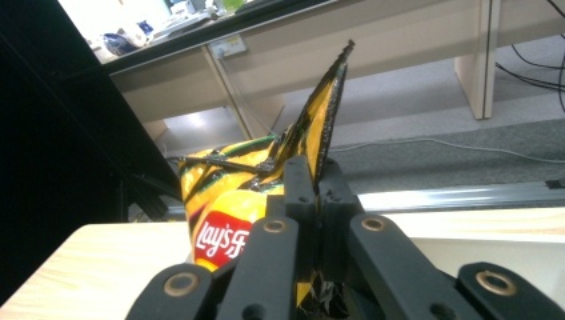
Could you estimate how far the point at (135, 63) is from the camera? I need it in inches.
39.9 in
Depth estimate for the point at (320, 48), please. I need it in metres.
1.306 m
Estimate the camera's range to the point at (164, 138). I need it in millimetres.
2442 mm
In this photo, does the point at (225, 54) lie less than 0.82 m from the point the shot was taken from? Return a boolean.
false
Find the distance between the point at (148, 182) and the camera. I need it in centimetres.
139.1 cm
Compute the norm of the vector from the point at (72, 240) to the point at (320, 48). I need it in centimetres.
116.5 cm
